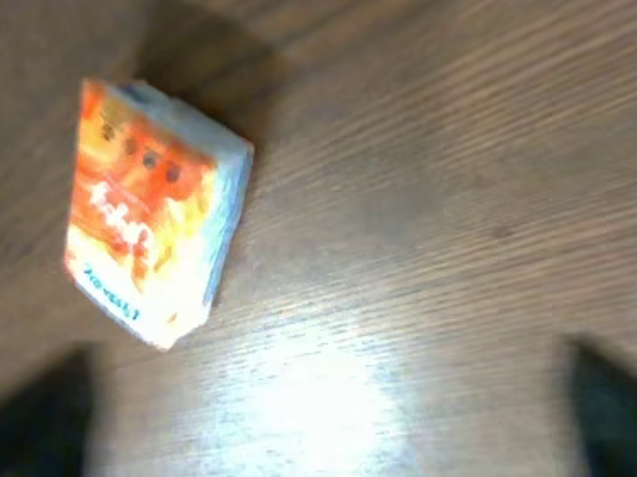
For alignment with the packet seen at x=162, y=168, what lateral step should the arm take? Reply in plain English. I need to move sideways to line up with the packet, and the move is 0.048 m to the left.
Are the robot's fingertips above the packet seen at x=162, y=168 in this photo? No.
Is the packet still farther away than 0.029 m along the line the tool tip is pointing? Yes.
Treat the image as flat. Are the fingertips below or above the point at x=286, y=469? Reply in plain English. The fingertips appear above the point at x=286, y=469 in the image.
